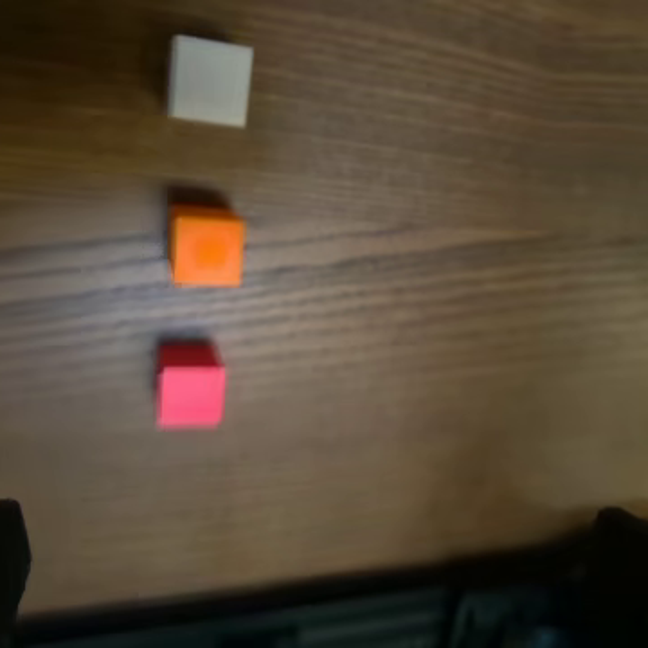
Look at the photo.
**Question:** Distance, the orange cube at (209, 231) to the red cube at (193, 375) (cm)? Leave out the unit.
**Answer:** 6

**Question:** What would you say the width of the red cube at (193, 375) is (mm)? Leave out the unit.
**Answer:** 26

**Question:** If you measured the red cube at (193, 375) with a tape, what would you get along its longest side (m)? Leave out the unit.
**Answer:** 0.04

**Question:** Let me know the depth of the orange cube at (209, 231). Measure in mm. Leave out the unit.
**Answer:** 215

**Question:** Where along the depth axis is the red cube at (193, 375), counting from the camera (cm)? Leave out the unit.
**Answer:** 23

